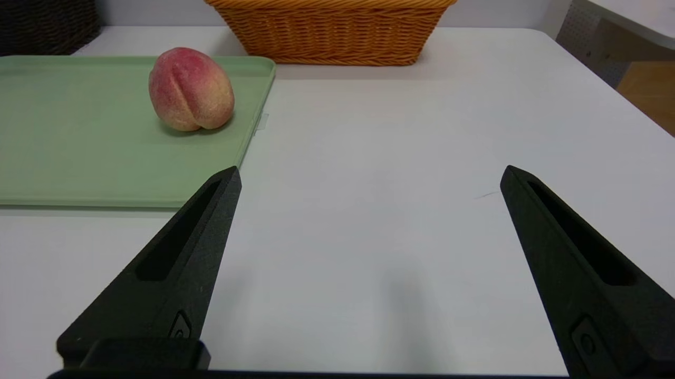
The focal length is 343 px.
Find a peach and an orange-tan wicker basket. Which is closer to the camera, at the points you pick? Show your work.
Peach: at (191, 89), depth ~ 28.9 cm
Orange-tan wicker basket: at (338, 34), depth ~ 41.3 cm
Compare the depths: 28.9 < 41.3
Answer: peach
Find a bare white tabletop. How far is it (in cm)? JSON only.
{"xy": [368, 221], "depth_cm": 24.9}
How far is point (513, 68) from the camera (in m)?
0.446
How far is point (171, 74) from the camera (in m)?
0.285
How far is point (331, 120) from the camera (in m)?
0.352
